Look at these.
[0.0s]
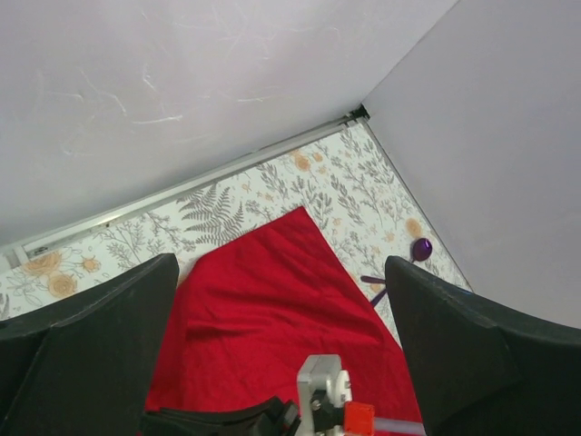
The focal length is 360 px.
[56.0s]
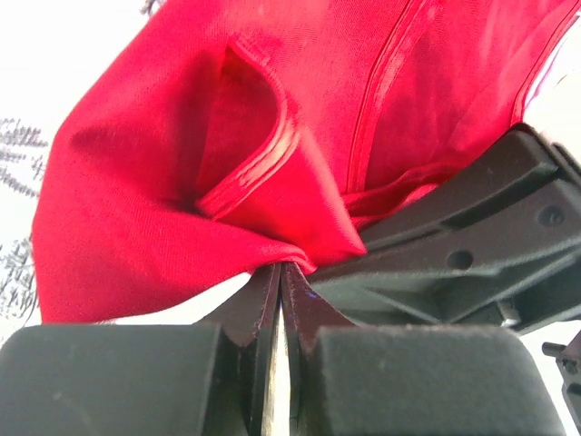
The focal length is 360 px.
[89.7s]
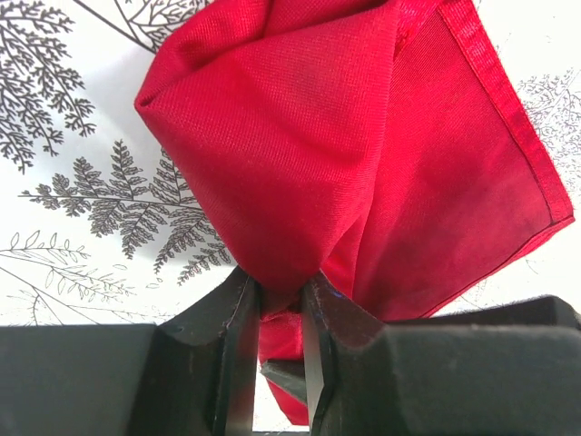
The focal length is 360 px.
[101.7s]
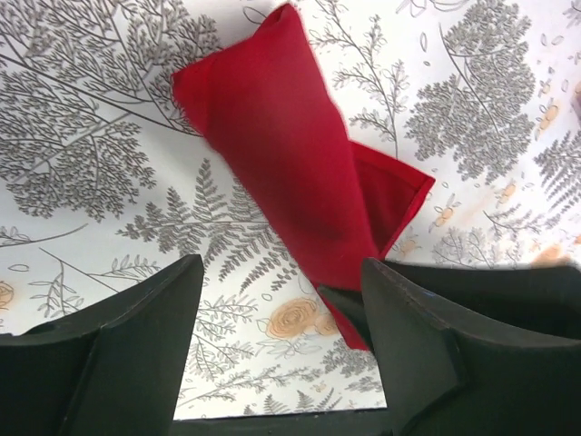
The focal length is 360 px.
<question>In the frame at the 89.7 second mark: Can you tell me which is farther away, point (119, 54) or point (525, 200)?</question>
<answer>Given point (119, 54) and point (525, 200), the farther one from the lens is point (525, 200).</answer>
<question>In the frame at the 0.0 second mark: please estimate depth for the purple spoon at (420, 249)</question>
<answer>The estimated depth of the purple spoon at (420, 249) from the camera is 66.5 centimeters.</answer>
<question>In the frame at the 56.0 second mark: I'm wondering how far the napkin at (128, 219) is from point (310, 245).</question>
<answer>The napkin at (128, 219) lies at a distance from point (310, 245) of about 7.2 centimeters.</answer>
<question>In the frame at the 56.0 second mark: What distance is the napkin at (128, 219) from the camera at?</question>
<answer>The distance from the camera to the napkin at (128, 219) comes out to 10.0 centimeters.</answer>
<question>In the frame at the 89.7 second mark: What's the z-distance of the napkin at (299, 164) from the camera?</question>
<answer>Relative to the camera, the napkin at (299, 164) sits at a depth of 9.8 centimeters.</answer>
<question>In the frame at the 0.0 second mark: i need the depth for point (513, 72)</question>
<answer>The estimated depth of point (513, 72) from the camera is 51.8 centimeters.</answer>
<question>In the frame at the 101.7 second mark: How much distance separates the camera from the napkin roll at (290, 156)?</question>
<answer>The camera is separated from the napkin roll at (290, 156) by 14.9 centimeters.</answer>
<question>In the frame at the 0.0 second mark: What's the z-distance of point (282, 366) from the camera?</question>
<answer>Point (282, 366) appears at a camera distance of 49.5 centimeters.</answer>
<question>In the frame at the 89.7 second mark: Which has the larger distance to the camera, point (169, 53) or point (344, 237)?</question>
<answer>Between point (169, 53) and point (344, 237), the greater distance from the camera belongs to point (344, 237).</answer>
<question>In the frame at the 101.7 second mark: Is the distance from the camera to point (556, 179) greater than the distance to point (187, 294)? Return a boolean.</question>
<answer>true</answer>
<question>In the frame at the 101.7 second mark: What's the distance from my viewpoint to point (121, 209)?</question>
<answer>The camera sees point (121, 209) at a depth of 16.0 centimeters.</answer>
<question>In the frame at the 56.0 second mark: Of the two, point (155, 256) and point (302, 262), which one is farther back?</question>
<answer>Given point (155, 256) and point (302, 262), the farther one from the lens is point (302, 262).</answer>
